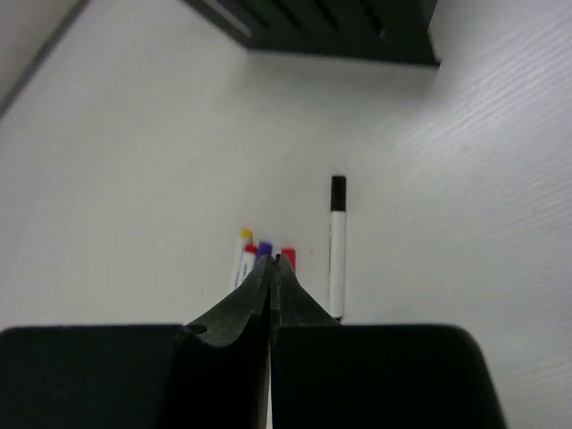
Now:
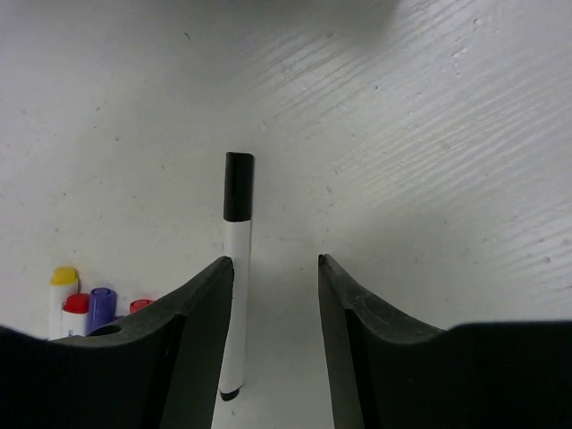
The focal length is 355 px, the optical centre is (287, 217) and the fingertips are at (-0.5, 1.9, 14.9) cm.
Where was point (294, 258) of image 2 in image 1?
[371, 231]
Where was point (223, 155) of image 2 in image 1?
[331, 177]
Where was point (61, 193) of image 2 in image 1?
[247, 191]
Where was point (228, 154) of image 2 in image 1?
[332, 177]
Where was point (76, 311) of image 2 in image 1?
[250, 252]
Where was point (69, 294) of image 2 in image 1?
[246, 243]
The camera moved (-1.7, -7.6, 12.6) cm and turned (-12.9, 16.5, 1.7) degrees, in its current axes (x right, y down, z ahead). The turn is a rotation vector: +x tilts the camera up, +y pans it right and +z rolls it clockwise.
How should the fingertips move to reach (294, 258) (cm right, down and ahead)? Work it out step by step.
Match in image 1: (371, 231)
Lens distortion: small
With the camera's turn undone = (371, 231) rotated by (12.9, -16.5, -1.7) degrees = (267, 149)
Shift in y = 149 - 258 = -109 px
Pixels from centre = 149 - 217 = -68 px
Depth = (focal length · move down - pixels from centre · move ahead) / shift = (355 · (-7.6) - (-68) · 12.6) / (-109) = (-2698 - (-856.8)) / (-109) = -1841.2 / (-109) = 16.9 cm
Right of the camera = (x - centre x) · depth / focal length = (294 - 287) · 16.9 / 355 = 0.3 cm
Down from the camera = (y - centre y) · depth / focal length = (258 - 217) · 16.9 / 355 = 2.0 cm
Offset = (right, down, depth) - fingertips = (0.3, 2.0, 16.9) - (-0.5, 1.9, 14.9) = (0.8, 0.1, 2.0) cm
Between the fingers? maybe
